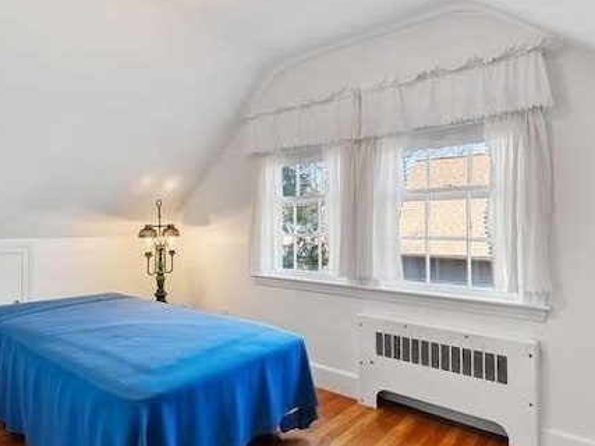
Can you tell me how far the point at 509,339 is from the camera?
2427 mm

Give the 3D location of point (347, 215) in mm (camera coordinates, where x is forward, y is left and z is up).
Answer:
(2993, -329, 54)

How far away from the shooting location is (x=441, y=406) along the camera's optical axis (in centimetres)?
266

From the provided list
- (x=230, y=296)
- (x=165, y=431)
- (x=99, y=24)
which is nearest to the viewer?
(x=165, y=431)

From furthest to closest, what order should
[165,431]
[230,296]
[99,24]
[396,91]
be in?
[230,296] → [396,91] → [99,24] → [165,431]

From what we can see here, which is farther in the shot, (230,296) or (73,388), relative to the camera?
(230,296)

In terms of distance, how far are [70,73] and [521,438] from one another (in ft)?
10.6

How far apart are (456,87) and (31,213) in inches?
123

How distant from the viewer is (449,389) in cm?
260

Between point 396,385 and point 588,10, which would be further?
point 396,385

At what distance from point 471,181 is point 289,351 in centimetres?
148

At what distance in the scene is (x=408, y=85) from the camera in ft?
9.00

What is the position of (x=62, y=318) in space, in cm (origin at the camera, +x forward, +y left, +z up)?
(243, 145, -59)

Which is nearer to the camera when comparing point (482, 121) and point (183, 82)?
point (482, 121)

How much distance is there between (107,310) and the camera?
8.92ft

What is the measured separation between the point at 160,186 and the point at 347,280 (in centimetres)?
193

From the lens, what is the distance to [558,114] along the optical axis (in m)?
2.36

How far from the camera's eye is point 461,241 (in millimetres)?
2743

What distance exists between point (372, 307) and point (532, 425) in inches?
40.4

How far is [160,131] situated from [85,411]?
224cm

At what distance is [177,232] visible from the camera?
12.8 ft

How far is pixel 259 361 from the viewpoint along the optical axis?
2.08m

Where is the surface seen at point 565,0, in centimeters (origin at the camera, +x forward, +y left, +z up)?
(174, -99, 83)
